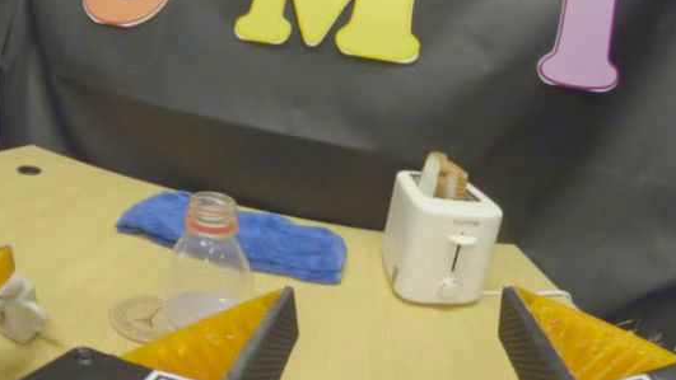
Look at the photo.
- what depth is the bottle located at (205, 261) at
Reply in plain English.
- 9.6in or so.
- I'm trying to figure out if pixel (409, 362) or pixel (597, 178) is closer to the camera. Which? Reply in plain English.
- Pixel (409, 362) sits closer.
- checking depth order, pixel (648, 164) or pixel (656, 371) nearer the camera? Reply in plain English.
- I'd say pixel (656, 371).
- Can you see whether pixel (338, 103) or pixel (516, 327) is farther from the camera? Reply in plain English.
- pixel (338, 103)
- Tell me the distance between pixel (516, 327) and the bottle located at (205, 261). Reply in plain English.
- It's about 7.3in.
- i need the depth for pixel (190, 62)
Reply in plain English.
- It's 31.7in away.
